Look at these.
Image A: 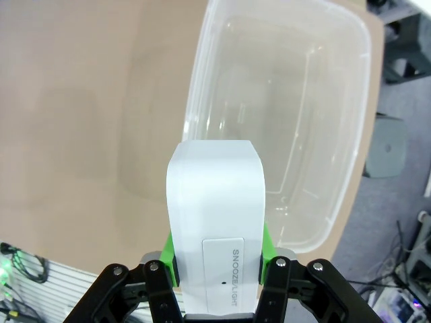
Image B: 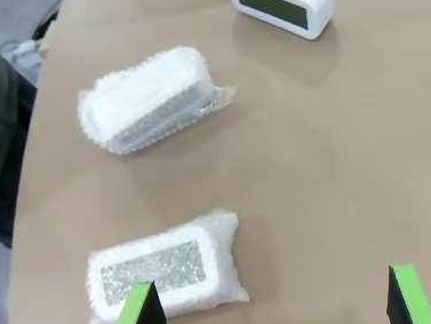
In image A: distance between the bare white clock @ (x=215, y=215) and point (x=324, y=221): 25.7 centimeters
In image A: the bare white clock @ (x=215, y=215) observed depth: 10.6 centimeters
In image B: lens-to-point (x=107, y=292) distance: 39.9 centimeters
